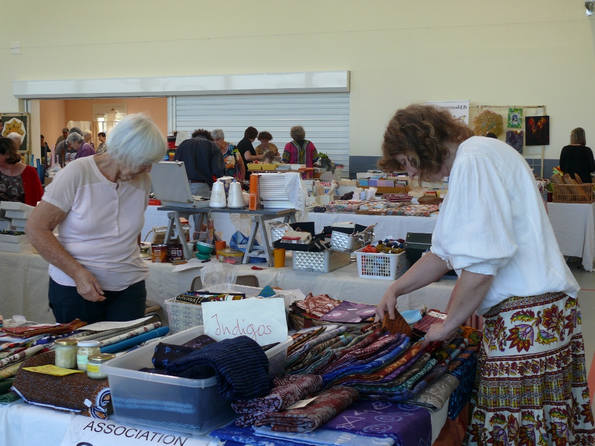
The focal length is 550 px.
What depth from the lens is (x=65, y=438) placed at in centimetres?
122

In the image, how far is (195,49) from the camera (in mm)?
10125

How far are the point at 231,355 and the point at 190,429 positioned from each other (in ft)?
0.55

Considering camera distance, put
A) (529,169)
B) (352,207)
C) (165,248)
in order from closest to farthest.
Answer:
(529,169)
(165,248)
(352,207)

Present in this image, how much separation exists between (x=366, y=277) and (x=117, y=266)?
134 cm

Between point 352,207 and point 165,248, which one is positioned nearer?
point 165,248

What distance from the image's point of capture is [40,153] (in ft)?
39.3

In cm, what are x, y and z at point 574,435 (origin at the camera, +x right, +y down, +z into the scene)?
(74, 57, 148)

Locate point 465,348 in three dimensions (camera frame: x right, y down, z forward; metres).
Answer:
(0.51, 0.38, 1.68)

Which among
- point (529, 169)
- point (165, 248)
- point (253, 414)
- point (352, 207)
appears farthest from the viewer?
point (352, 207)

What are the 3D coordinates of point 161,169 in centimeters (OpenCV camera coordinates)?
(-83, -33, 334)

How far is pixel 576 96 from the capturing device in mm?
8336

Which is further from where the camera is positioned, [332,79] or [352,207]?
[332,79]

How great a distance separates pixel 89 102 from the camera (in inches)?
665

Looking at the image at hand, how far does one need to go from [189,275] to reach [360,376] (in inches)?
81.6

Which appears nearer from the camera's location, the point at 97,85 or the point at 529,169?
the point at 529,169

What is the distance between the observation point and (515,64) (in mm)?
8562

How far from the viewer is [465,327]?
73.7 inches

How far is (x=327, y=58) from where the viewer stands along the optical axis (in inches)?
375

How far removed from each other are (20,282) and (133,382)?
2789 millimetres

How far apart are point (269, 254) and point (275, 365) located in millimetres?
1895

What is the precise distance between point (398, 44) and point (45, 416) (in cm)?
886

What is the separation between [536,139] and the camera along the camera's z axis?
859cm
